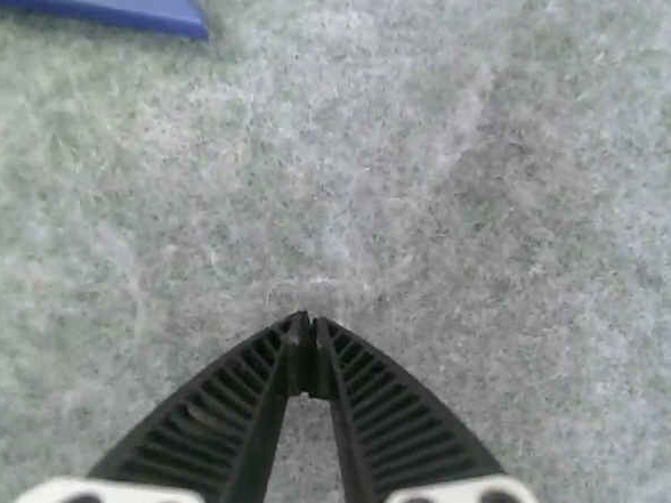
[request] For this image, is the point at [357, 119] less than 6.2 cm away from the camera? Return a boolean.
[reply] False
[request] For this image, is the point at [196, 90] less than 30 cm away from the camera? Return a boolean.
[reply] True
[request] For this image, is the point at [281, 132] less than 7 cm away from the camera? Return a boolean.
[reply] False
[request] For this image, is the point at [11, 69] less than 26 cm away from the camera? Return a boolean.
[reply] True
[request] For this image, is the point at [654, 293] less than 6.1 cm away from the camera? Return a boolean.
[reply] False
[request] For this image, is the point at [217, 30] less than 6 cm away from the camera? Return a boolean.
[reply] False
